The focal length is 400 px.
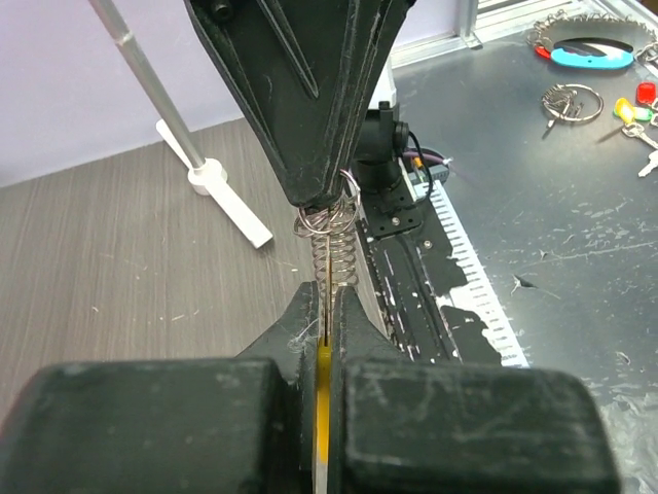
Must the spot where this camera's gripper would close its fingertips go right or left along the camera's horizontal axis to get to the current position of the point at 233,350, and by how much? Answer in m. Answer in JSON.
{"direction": "left", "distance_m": 0.117}

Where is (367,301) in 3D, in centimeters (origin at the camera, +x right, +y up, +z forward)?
(4.8, -6.6, 50.7)

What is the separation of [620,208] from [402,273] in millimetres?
290

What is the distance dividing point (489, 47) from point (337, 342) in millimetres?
792

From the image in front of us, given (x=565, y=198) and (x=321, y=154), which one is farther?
(x=565, y=198)

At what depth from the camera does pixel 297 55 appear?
4.99 inches

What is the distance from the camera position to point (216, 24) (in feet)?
0.440

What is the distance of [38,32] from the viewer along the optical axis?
0.613 metres

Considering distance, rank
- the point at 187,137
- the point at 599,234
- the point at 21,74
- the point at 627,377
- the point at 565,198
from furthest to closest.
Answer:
the point at 21,74, the point at 187,137, the point at 565,198, the point at 599,234, the point at 627,377

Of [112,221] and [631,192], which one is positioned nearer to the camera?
[631,192]

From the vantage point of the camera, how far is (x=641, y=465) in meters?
0.370

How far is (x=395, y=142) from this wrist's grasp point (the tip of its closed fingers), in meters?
0.375

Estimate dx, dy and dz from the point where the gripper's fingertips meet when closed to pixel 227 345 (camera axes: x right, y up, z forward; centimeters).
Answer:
(-12.6, -10.5, 35.9)

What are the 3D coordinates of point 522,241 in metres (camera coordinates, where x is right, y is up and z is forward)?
(0.246, 0.010, 0.509)

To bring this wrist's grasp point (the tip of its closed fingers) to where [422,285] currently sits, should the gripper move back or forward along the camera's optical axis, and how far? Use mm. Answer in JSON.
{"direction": "forward", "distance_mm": 354}

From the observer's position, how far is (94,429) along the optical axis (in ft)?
0.105

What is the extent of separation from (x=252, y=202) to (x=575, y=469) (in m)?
0.621

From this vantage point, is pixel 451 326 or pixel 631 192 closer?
pixel 451 326

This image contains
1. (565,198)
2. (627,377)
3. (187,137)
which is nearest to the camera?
(627,377)

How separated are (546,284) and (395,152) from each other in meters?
0.240

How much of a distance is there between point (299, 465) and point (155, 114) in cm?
81.5

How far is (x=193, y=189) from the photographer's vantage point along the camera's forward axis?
666mm

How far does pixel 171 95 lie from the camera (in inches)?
28.91

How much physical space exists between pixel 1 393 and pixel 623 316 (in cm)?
77.5

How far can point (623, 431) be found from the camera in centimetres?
38.5

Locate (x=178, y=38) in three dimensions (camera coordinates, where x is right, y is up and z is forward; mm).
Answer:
(-251, 349, 663)

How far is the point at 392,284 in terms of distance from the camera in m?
0.512
